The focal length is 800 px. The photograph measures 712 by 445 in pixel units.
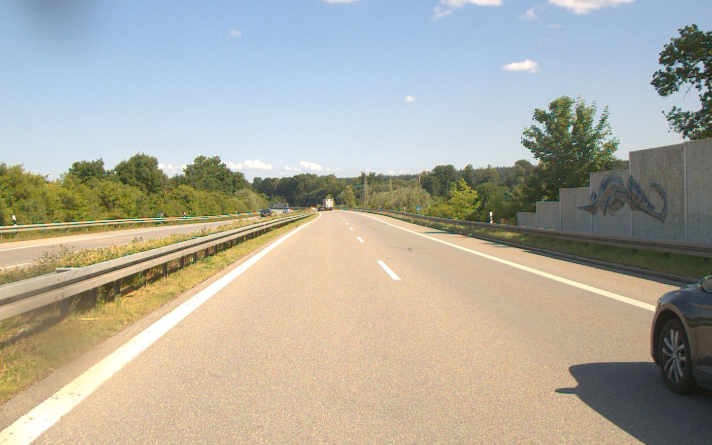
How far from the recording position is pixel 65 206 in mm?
59719

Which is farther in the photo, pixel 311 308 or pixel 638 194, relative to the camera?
pixel 638 194

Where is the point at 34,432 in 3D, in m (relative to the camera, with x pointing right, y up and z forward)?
(-2.16, -1.34, 5.33)

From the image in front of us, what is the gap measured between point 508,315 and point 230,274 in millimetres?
7978

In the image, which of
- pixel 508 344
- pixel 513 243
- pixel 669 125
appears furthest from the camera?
pixel 669 125

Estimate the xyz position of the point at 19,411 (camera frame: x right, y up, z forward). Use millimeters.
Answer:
(-2504, -1344, 5920)

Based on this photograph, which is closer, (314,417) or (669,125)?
(314,417)

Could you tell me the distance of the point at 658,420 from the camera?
5985 mm

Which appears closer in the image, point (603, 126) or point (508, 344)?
point (508, 344)

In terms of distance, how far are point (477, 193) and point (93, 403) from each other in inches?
2436

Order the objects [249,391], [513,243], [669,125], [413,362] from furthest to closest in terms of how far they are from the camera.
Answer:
[669,125] > [513,243] > [413,362] > [249,391]

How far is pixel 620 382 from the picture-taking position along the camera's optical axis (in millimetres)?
7165

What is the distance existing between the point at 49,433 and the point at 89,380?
152 centimetres

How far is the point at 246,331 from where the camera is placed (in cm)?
973

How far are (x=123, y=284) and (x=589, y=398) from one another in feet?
28.7

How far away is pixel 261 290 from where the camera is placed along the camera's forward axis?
14.5 metres

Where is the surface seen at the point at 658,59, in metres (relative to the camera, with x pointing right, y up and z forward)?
(17.15, 8.78, 45.20)

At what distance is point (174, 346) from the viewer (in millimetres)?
8640

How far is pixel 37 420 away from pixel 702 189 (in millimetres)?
19848

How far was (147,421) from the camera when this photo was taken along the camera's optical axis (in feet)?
18.4

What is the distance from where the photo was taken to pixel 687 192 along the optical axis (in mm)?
22452

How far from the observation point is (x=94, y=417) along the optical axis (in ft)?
19.0

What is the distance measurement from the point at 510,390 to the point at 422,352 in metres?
1.73
